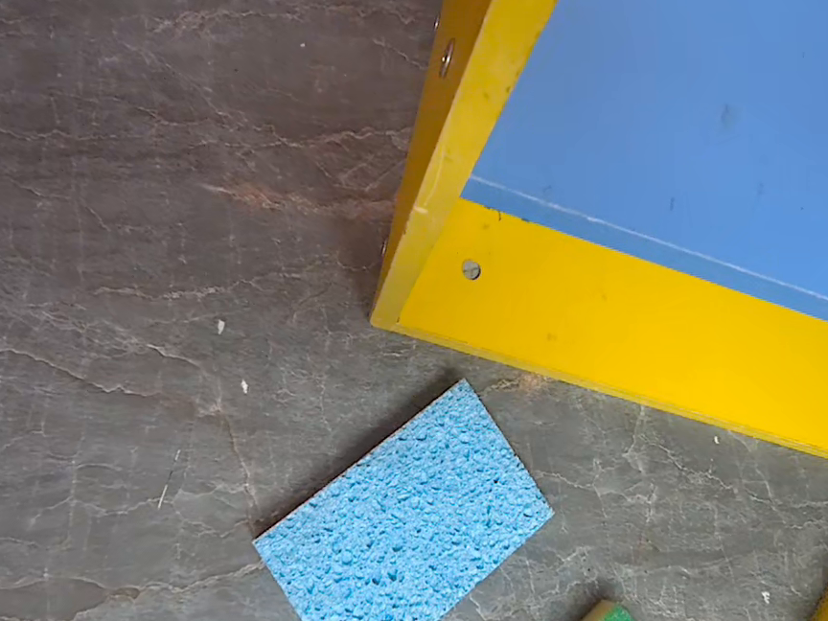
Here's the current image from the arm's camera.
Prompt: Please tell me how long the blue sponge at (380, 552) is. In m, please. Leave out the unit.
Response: 0.119

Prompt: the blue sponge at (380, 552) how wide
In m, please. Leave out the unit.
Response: 0.074

